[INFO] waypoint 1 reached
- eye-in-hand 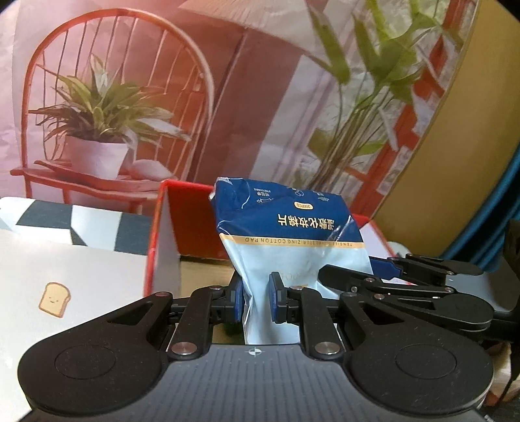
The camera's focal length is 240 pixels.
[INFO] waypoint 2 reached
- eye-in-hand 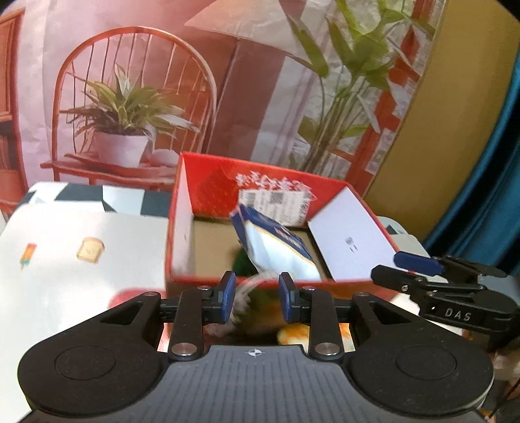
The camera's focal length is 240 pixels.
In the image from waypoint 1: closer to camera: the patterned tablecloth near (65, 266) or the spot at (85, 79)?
the patterned tablecloth near (65, 266)
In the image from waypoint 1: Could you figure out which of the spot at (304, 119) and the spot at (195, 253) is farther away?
the spot at (304, 119)
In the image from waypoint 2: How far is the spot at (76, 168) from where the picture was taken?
0.504 meters
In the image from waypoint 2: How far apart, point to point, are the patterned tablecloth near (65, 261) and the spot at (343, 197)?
0.487 meters
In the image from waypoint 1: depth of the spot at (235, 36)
0.315 meters
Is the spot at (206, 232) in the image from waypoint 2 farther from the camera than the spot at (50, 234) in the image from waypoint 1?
yes
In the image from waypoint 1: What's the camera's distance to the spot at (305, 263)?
0.172 meters
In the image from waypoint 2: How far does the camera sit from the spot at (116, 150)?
0.504 meters
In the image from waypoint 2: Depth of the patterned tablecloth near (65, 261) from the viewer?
0.276 meters
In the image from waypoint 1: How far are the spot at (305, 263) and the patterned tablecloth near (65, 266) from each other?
0.303 meters
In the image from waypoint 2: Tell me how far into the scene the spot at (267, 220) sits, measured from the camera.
0.339 meters
